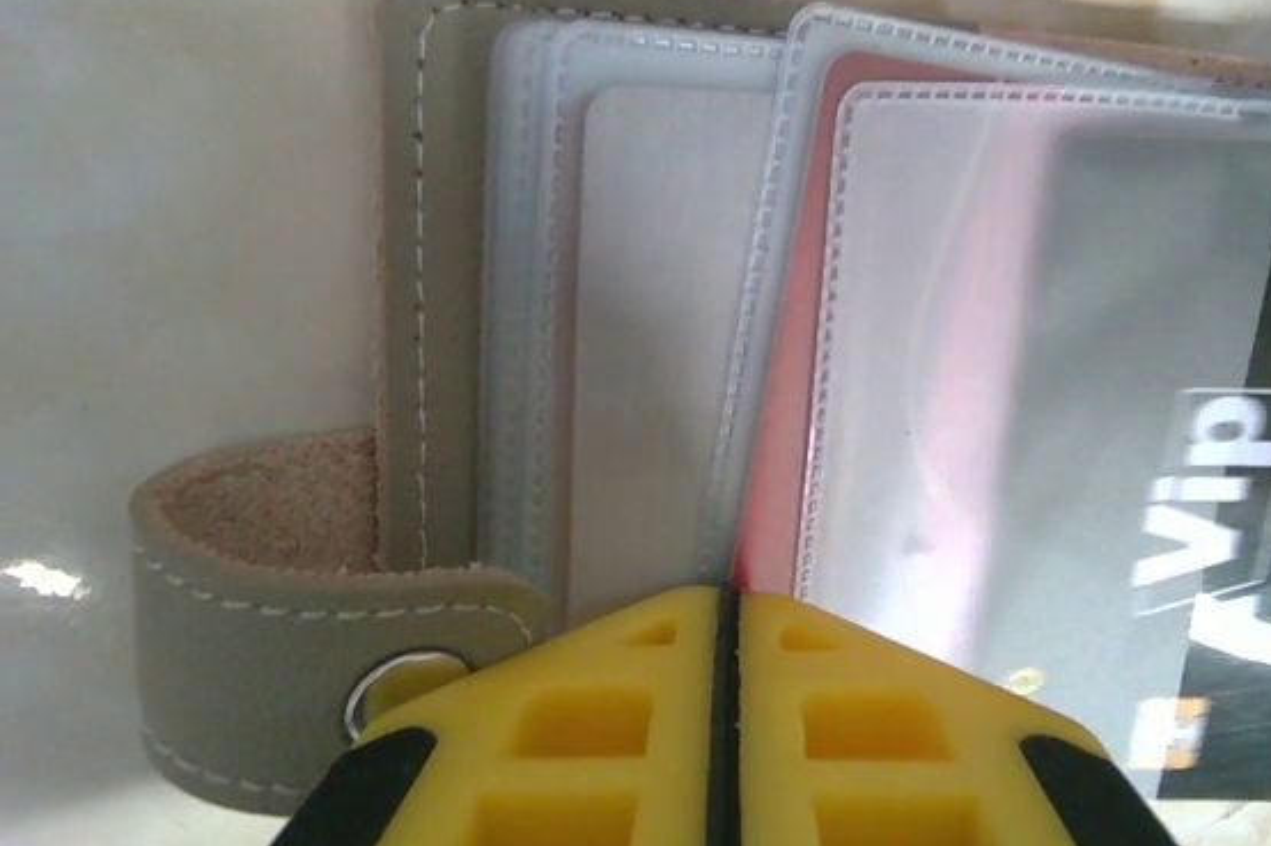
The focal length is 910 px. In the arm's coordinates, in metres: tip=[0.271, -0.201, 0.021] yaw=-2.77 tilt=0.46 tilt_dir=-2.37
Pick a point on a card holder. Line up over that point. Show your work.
Card holder: pixel (434, 255)
Where the gripper would land: (687, 583)
Gap right in the picture ≈ -0.025 m
Gap up in the picture ≈ 0.042 m
Picture right, in the arm's axes = (cos(yaw), sin(yaw)) = (cos(-2.77), sin(-2.77)) = (-0.932, -0.363)
Picture up, in the arm's axes = (-sin(yaw), cos(yaw)) = (0.363, -0.932)
Move = gap right × picture right + gap up × picture up = -0.025 × (-0.932, -0.363) + 0.042 × (0.363, -0.932) = (0.039, -0.030) m
Target = tip + move = (0.271, -0.201) + (0.039, -0.030) = (0.310, -0.231) m
Length of the move = √(0.039² + (-0.030)²) = 0.049 m
Lined up before the move (within 0.02 m)? 0.049 ≥ 0.02, so no
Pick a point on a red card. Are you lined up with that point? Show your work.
Red card: pixel (785, 439)
Where the gripper would land: (687, 583)
Gap right in the picture ≈ 0.006 m
Gap up in the picture ≈ 0.022 m
Picture right, in the arm's axes = (cos(yaw), sin(yaw)) = (cos(-2.77), sin(-2.77)) = (-0.932, -0.363)
Picture up, in the arm's axes = (-sin(yaw), cos(yaw)) = (0.363, -0.932)
Move = gap right × picture right + gap up × picture up = 0.006 × (-0.932, -0.363) + 0.022 × (0.363, -0.932) = (0.002, -0.023) m
Target = tip + move = (0.271, -0.201) + (0.002, -0.023) = (0.273, -0.224) m
Length of the move = √(0.002² + (-0.023)²) = 0.023 m
Lined up (within 0.02 m)? 0.023 ≥ 0.02, so no
